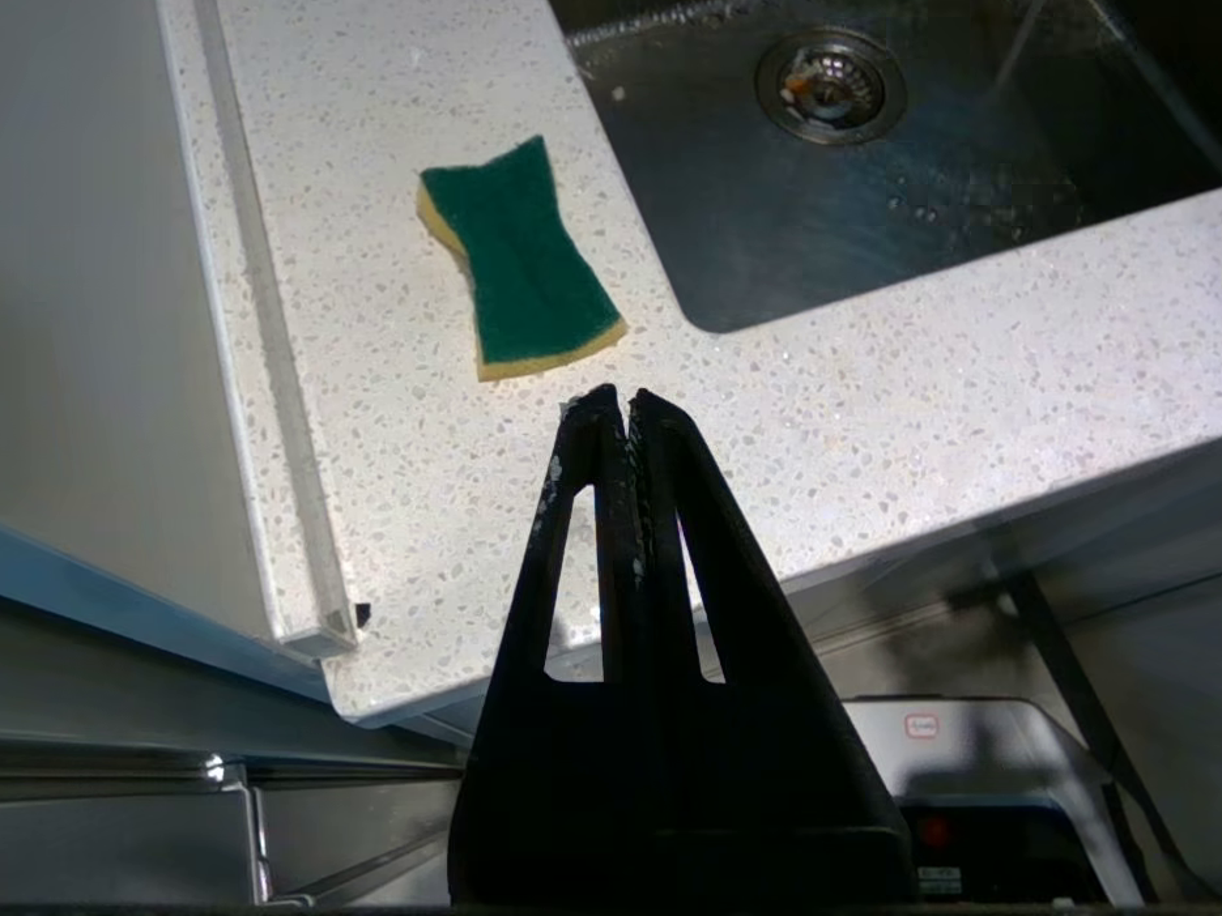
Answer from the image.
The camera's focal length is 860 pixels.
I'd like to know the width of the drain seen at x=827, y=77. (in millimetres) -> 106 mm
distance from camera to the sponge seen at x=548, y=319, in millimetres? -> 316 mm
Give me the depth of the drain seen at x=827, y=77. (in millimetres) -> 629 mm
